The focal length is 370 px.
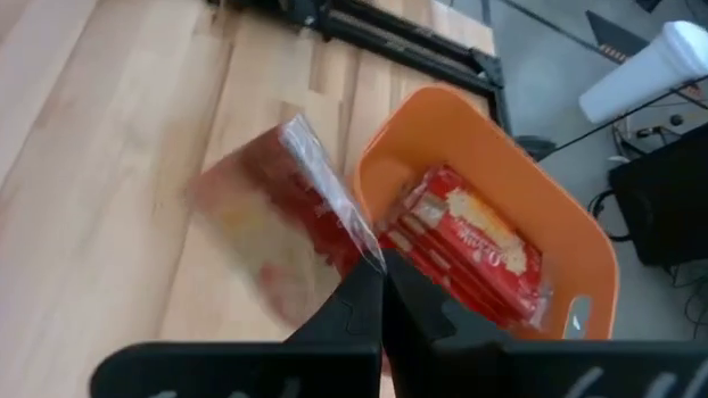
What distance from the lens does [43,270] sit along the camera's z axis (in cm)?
26.7

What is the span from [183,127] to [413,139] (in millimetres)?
235

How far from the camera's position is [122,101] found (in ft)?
1.109

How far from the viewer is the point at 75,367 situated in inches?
10.00

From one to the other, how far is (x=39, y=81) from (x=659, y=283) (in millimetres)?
2588

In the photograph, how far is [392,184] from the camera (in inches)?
16.96

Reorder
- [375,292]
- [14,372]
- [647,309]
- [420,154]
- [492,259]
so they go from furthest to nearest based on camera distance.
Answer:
1. [647,309]
2. [420,154]
3. [492,259]
4. [14,372]
5. [375,292]

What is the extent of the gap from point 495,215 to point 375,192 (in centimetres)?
13.6

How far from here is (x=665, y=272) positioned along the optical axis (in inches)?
79.86

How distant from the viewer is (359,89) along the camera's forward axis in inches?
18.72

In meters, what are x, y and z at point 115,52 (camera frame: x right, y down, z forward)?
(-0.232, -0.142, 0.352)

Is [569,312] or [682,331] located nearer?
[569,312]

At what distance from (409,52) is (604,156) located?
92.46 inches

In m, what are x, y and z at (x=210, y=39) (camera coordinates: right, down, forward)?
(-0.160, -0.178, 0.405)

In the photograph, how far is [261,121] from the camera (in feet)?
1.294

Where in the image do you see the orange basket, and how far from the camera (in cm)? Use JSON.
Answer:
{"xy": [501, 138], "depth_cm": 36.6}

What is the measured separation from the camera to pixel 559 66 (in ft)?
8.259

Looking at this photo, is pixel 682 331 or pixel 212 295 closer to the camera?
pixel 212 295
